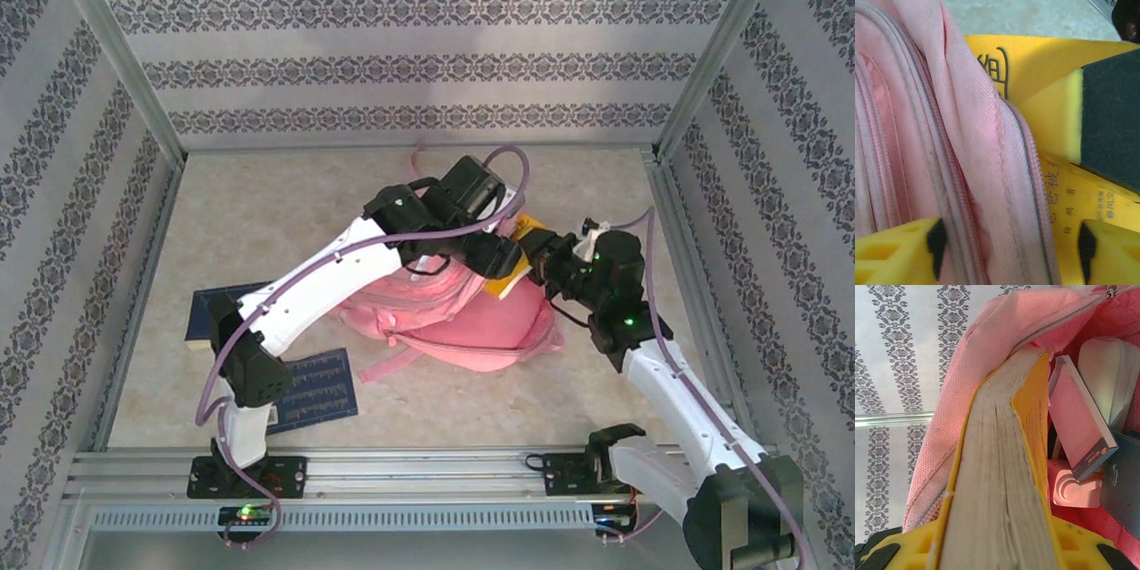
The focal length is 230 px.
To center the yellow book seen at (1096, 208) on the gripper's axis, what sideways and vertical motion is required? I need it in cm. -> Right by 4 cm, up by 0 cm.
